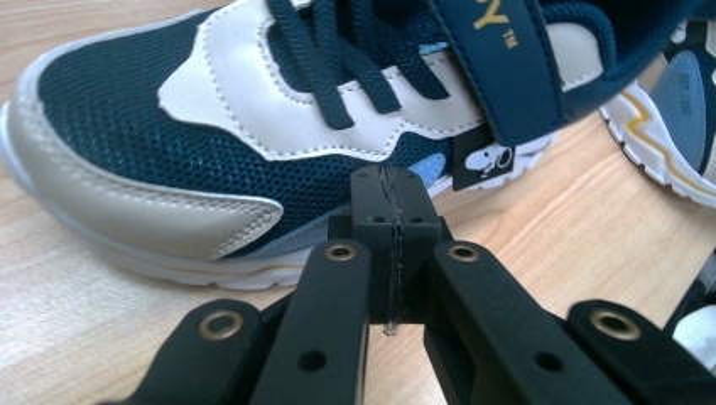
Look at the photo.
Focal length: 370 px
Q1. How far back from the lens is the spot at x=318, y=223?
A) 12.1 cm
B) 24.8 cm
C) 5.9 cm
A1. A) 12.1 cm

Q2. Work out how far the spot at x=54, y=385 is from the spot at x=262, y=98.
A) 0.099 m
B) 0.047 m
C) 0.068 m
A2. A) 0.099 m

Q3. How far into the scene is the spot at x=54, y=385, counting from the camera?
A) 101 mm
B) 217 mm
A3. A) 101 mm

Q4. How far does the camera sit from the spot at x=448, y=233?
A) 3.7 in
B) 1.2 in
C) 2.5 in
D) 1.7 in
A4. A) 3.7 in

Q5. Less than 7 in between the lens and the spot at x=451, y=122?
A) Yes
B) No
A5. A) Yes

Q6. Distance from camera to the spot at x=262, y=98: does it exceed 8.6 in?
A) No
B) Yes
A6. A) No

